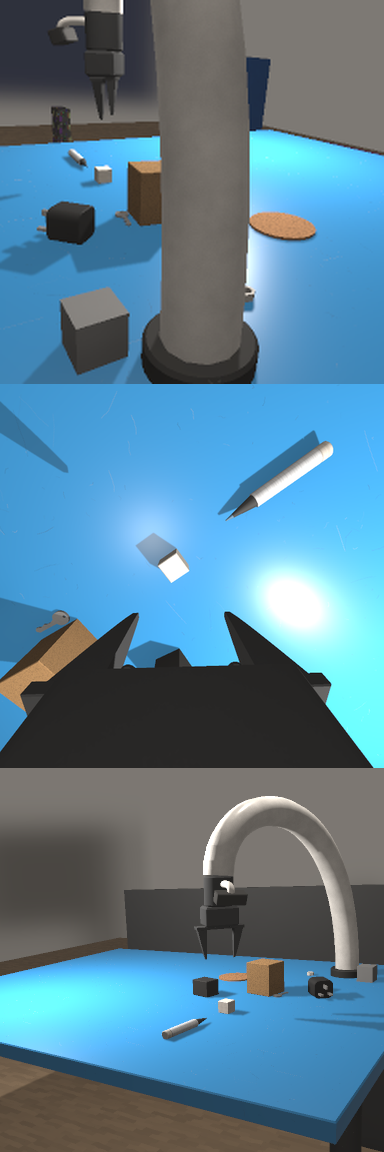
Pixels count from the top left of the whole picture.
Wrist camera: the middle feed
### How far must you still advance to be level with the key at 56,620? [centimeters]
11.6

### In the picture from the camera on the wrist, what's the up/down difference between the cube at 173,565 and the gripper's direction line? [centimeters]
up 1.1

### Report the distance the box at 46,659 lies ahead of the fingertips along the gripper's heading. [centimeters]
4.9

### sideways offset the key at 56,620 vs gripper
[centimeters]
left 16.7

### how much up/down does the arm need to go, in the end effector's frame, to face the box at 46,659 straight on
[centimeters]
down 7.5

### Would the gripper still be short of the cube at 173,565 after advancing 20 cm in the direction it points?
No.

